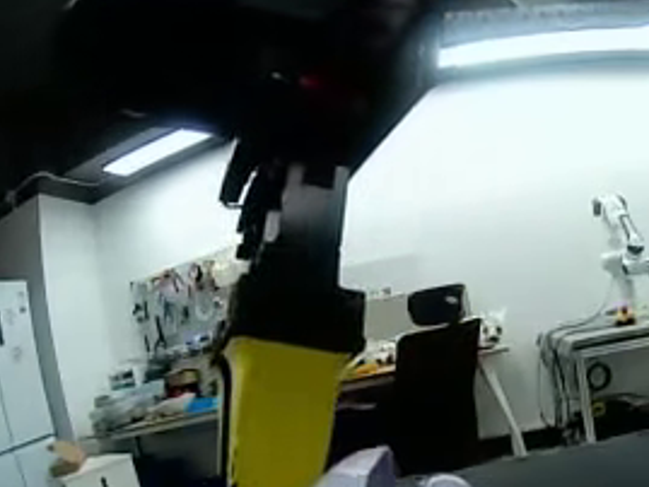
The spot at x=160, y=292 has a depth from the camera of 3.6 m.
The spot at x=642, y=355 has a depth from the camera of 2.5 m.
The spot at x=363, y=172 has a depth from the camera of 3.3 m.
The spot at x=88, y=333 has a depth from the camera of 3.5 m.
